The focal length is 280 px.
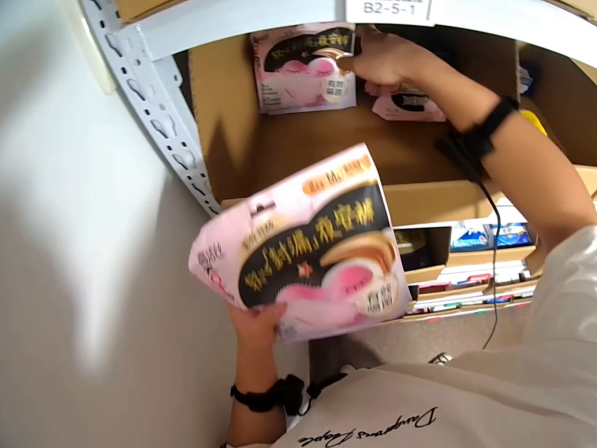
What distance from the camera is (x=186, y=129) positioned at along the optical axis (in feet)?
0.96

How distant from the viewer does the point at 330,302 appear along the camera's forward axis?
285 mm

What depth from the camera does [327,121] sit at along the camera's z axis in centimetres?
56.9

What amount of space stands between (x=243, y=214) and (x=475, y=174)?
0.868 feet

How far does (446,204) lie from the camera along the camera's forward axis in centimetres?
35.0

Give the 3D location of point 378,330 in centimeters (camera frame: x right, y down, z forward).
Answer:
(42.8, 59.1, 143.5)

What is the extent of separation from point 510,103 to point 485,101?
0.03 meters

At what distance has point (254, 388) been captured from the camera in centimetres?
35.6

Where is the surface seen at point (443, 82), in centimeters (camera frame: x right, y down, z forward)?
(12.8, -13.6, 21.5)

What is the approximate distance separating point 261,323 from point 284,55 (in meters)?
0.46

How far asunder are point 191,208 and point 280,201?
0.21 meters

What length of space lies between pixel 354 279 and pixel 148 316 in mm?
308

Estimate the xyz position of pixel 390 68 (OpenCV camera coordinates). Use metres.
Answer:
(0.090, -0.167, 0.256)

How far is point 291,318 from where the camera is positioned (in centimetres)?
31.0

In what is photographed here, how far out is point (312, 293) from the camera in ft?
0.91

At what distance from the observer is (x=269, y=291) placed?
277 millimetres

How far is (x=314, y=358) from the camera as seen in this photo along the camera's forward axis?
4.868 feet

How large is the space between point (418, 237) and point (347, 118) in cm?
38.6
